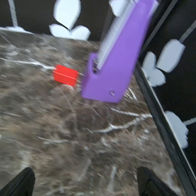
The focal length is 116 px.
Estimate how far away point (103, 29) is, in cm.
43.3
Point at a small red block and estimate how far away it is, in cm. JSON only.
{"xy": [65, 74], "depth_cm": 28.8}
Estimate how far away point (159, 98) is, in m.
0.414
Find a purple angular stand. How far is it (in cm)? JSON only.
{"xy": [113, 71], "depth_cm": 23.9}
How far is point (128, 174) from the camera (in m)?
0.232
